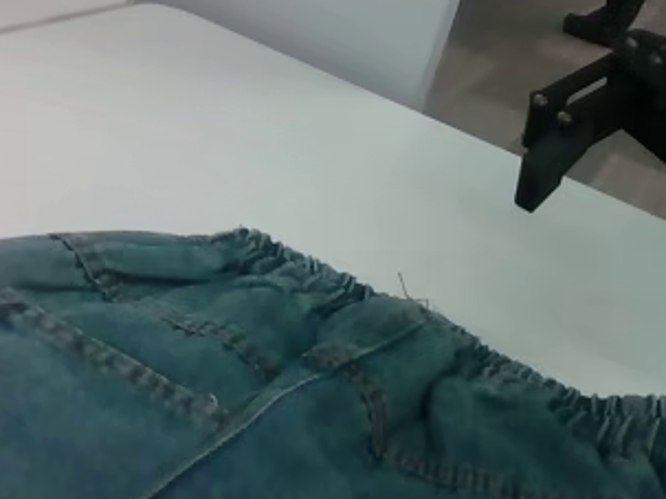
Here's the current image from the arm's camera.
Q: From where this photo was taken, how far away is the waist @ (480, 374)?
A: 49.5 centimetres.
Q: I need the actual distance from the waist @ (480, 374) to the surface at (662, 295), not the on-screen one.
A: 26.2 centimetres.
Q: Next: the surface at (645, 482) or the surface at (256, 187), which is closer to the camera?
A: The surface at (645, 482).
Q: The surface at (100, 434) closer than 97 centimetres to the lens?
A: Yes.
